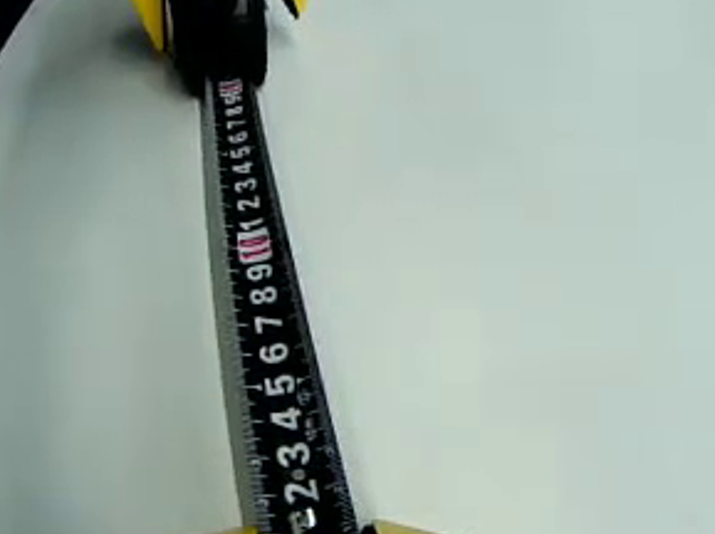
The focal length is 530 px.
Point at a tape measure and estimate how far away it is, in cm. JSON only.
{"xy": [295, 503], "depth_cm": 11.7}
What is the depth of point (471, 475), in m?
0.132
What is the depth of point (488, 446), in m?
0.137
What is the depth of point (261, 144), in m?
0.200
